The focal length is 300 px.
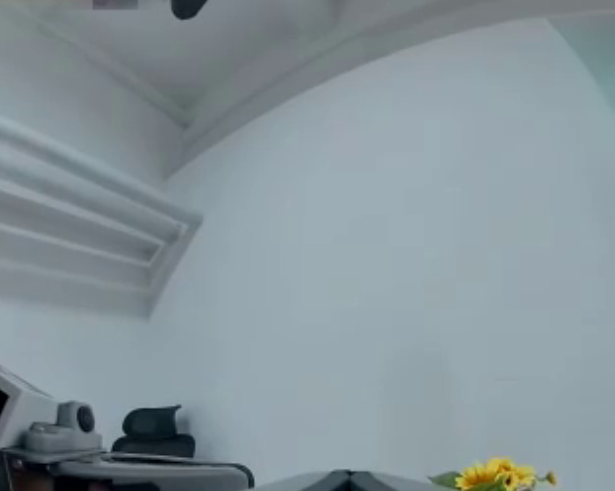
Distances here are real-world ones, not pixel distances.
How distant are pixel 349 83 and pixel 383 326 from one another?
117.2 centimetres

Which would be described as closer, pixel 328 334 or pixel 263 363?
pixel 328 334

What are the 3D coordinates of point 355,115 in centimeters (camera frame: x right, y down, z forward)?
(20.0, -58.7, 134.2)

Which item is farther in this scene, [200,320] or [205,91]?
[205,91]

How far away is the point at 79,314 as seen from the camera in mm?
1435

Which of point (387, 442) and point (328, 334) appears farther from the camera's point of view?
point (328, 334)

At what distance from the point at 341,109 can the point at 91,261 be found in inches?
61.12

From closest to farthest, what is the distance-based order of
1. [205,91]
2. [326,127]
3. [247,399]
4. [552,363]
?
[552,363], [247,399], [326,127], [205,91]

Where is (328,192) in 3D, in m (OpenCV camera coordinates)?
(0.082, -0.220, 1.262)

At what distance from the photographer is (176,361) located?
1.439m

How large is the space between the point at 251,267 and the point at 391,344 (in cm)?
72.0

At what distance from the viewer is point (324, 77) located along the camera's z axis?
1789mm

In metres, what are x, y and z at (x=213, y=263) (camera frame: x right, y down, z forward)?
(-0.465, 0.077, 1.498)

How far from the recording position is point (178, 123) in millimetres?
2376

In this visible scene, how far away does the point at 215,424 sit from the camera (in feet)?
3.874

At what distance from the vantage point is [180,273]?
163.0 centimetres

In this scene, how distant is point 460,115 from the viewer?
108.0 cm

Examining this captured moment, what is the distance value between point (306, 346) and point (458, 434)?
623 mm

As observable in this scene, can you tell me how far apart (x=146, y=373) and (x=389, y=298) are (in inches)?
57.45

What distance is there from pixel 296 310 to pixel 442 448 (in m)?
0.728

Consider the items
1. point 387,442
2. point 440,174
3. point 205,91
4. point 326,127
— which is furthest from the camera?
point 205,91

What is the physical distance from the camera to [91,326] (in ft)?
4.773

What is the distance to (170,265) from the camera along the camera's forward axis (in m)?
1.705
